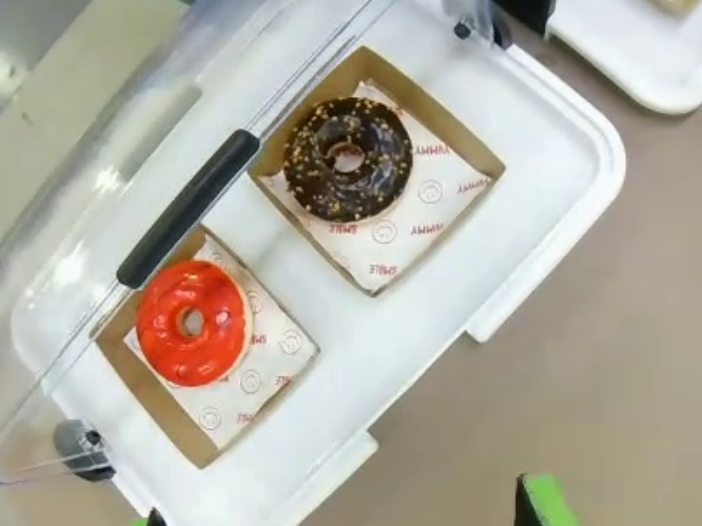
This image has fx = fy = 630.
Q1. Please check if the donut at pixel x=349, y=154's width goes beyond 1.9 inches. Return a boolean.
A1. true

